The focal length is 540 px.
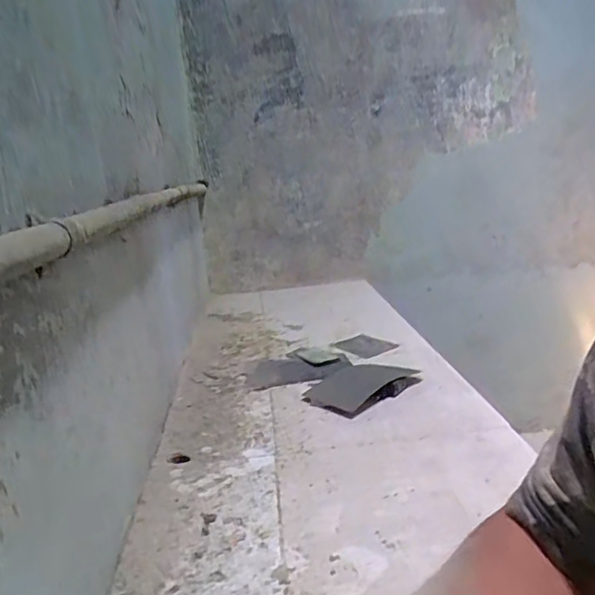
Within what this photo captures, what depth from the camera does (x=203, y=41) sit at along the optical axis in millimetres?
1926

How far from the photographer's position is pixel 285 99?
197.3cm

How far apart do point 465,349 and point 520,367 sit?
0.834 ft

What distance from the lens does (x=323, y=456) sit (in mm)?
881

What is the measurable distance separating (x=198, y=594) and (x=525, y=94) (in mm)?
2042

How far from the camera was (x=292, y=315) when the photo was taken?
1.694 m

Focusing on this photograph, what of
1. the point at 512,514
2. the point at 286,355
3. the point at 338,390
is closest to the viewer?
the point at 512,514

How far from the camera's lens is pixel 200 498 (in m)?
0.788

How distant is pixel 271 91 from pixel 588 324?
153.0cm

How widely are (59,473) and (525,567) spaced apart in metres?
0.633

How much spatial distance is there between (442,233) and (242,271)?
0.788 meters

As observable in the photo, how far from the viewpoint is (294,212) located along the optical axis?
1.996 meters

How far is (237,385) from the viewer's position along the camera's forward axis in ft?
3.925

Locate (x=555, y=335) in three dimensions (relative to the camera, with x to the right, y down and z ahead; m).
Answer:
(1.053, 0.156, 2.209)

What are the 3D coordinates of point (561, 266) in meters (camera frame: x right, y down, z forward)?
(1.062, -0.125, 2.175)

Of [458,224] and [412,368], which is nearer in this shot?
[412,368]

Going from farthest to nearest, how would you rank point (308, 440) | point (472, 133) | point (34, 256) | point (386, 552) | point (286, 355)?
point (472, 133)
point (286, 355)
point (308, 440)
point (386, 552)
point (34, 256)

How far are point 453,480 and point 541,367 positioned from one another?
63.77 inches

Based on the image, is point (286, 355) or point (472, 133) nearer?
point (286, 355)

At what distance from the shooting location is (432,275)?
6.966 feet

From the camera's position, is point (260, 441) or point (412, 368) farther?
point (412, 368)

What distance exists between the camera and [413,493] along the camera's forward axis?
762 millimetres

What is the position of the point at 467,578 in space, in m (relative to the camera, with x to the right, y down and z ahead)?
(0.089, 0.146, 0.281)
